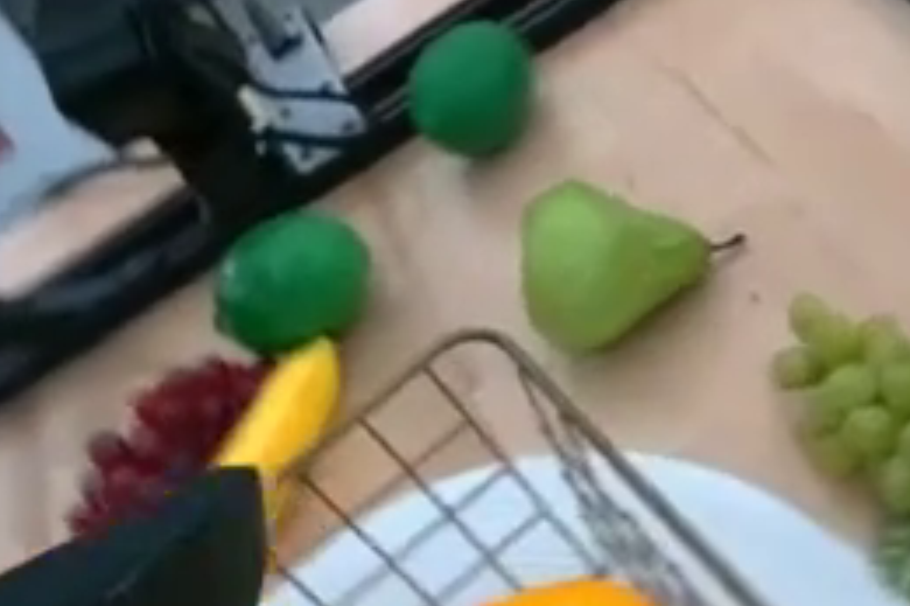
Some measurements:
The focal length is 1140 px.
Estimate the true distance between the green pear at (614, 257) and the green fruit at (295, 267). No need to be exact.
The distance is about 7 inches.
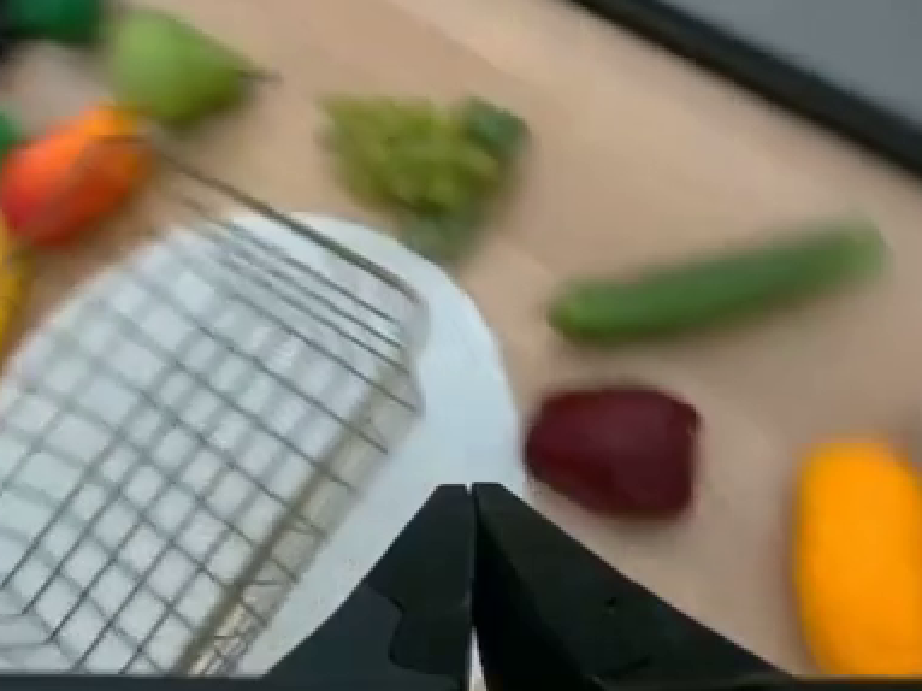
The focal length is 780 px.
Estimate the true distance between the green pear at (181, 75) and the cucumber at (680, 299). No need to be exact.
The distance is about 14 inches.
